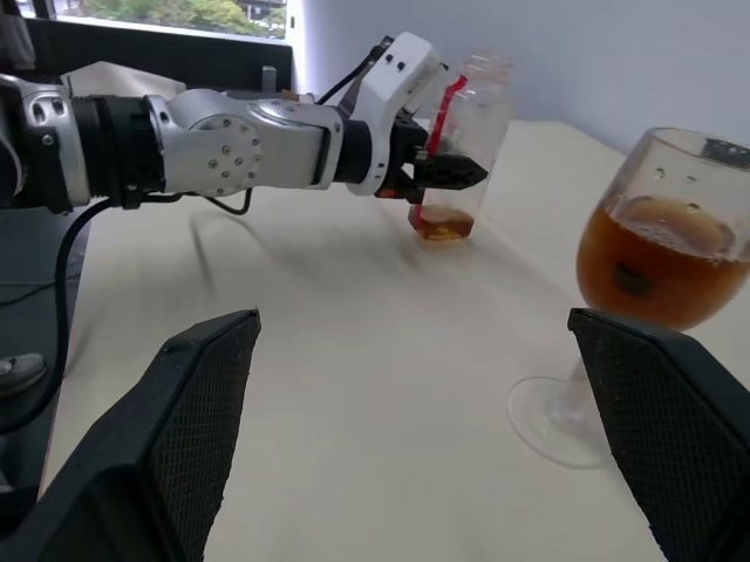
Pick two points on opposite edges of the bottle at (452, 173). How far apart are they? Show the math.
Real span ≈ 16.4 cm
Edges: (430, 238), (494, 55)
Span in the image = sqrt((494 - 430)^2 + (238 - 55)^2) = 194 px
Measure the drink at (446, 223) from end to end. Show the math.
Real span ≈ 6.1 cm
Edges: (410, 223), (472, 223)
Span in the image = 472 - 410 = 62 px
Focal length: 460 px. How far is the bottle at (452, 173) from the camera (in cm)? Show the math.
Distance = focal length * real span / span in the image = 460 * 16.4 / 194 = 38.9 cm
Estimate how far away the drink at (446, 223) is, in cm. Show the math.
Distance = focal length * real span / span in the image = 460 * 6.1 / 62 = 45.3 cm
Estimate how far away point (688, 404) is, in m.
0.07
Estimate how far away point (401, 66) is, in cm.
33.9
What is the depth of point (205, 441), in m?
0.07
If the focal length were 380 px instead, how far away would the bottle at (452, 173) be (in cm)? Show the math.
Distance = focal length * real span / span in the image = 380 * 16.4 / 194 = 32.1 cm
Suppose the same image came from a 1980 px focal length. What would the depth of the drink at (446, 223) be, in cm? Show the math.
Distance = focal length * real span / span in the image = 1980 * 6.1 / 62 = 194.8 cm
